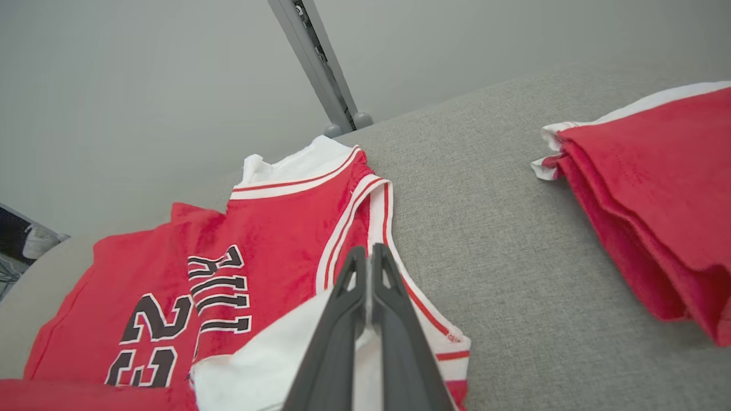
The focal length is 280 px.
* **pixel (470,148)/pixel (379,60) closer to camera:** Pixel (470,148)
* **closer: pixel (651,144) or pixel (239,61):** Pixel (651,144)
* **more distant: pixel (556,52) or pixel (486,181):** Pixel (556,52)
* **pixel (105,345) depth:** 0.189 m
